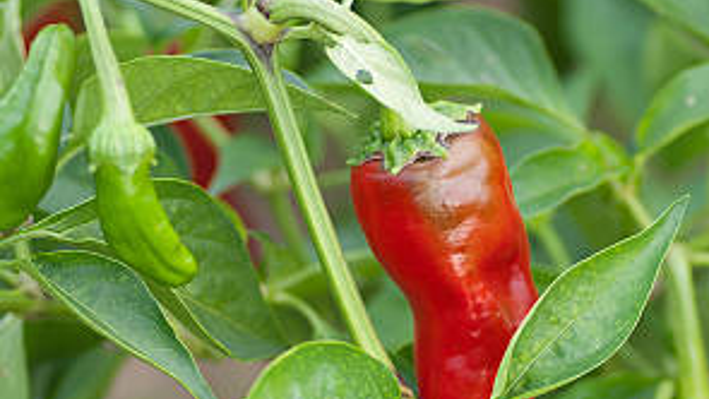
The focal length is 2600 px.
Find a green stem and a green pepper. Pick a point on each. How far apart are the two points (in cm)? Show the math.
Green stem: at (311, 203), depth ≈ 59.4 cm
Green pepper: at (135, 205), depth ≈ 56.4 cm
Gap in the image plane ≈ 3.6 cm
Depth gap = 59.4 - 56.4 = 3.0 cm
Total distance = √(gap in the image plane² + depth gap²) = √(3.6² + 3.0²) = 4.7 cm
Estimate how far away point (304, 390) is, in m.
0.559
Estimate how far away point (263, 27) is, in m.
0.587
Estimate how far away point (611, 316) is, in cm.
60.5
